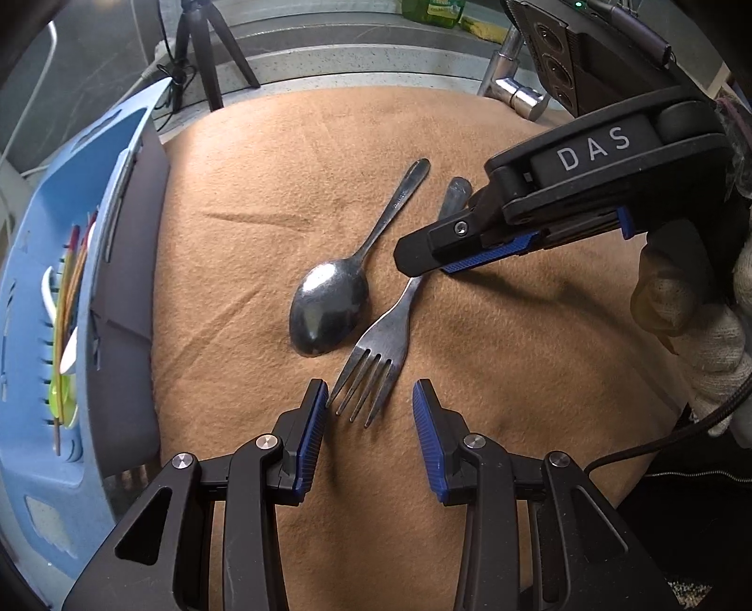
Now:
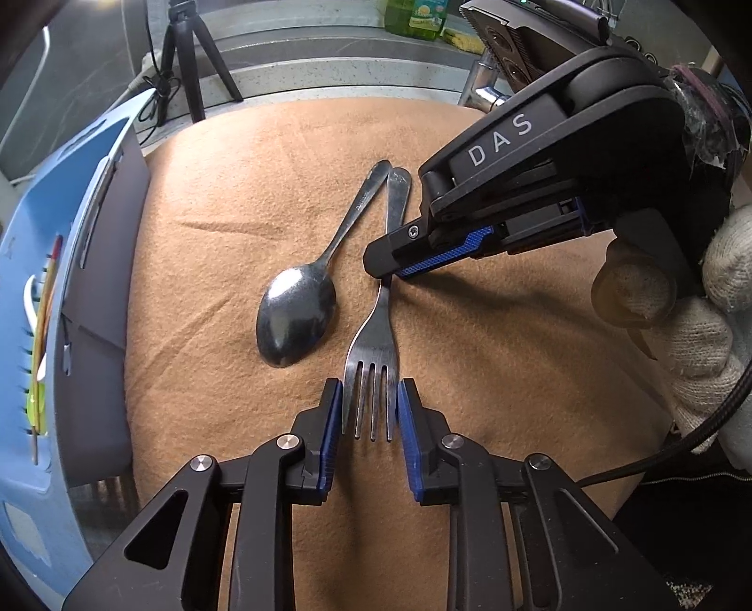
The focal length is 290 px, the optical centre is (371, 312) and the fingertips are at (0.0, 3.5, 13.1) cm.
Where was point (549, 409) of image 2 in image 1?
[561, 401]
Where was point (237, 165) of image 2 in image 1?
[260, 155]
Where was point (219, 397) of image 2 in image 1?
[251, 386]
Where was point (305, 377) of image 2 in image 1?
[334, 365]
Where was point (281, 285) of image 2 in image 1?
[316, 279]
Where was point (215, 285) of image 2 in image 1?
[245, 277]
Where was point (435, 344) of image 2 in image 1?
[458, 337]
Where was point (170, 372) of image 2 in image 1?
[200, 363]
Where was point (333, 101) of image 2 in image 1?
[353, 89]
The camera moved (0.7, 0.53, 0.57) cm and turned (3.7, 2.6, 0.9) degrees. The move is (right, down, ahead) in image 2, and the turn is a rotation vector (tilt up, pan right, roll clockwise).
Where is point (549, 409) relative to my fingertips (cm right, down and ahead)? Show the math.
In image 1: (561, 401)
Lens distortion: too large to triangulate
Estimated depth ≈ 12.9 cm
Right of the camera ≈ 9.6 cm
Down from the camera ≈ 5.2 cm
From the fingertips = (right, down, depth) - fingertips = (9.6, 5.2, 12.9) - (0.0, 3.5, 13.1) = (9.6, 1.7, -0.2) cm
Is that point where the fingertips would close? no
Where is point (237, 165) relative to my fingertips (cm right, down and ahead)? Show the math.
In image 1: (260, 155)
Lens distortion: significant, but it mostly cancels in the depth
With the camera's turn undone = (260, 155) rotated by (-3.7, -2.6, -0.9) degrees = (246, 178)
Disparity in y = 178 - 165 = 13 px
Pixels from centre = 178 - 312 = -134 px
Depth = (focal length · move down - pixels from centre · move ahead) / disparity = (290 · 0.53 - (-134) · 0.57) / 13 = (153.7 - (-76.38)) / 13 = 230.08 / 13 = 17.7 cm
Right of the camera ≈ -9.9 cm
Down from the camera ≈ -10.9 cm
From the fingertips = (right, down, depth) - fingertips = (-9.9, -10.9, 17.7) - (0.0, 3.5, 13.1) = (-9.9, -14.4, 4.6) cm
Is that point where the fingertips would close? no
